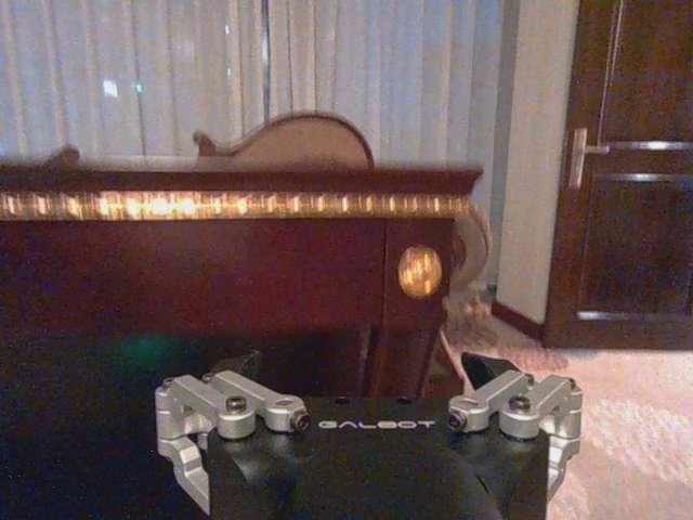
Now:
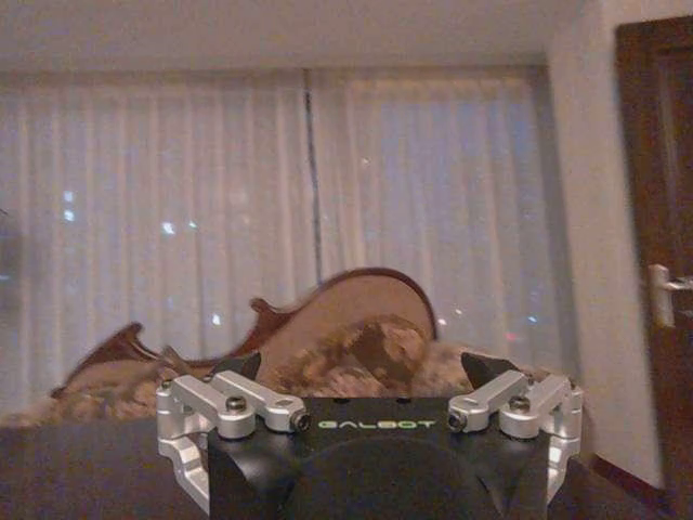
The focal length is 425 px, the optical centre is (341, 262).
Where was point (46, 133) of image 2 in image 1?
out of view
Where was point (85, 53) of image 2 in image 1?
out of view
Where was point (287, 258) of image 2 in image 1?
[234, 102]
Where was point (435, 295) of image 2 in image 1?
[381, 155]
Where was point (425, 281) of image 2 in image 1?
[372, 140]
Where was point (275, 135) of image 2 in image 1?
out of view
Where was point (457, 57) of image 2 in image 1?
out of view
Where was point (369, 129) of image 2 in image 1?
out of view
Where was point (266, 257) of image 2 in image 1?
[213, 98]
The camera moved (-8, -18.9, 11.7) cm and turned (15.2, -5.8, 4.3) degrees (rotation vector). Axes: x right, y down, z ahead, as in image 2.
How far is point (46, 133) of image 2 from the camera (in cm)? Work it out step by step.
In image 1: out of view, so can't triangulate
Depth ≈ 253.0 cm
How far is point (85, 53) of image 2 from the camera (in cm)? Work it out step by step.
In image 1: out of view, so can't triangulate
Depth ≈ 220.6 cm
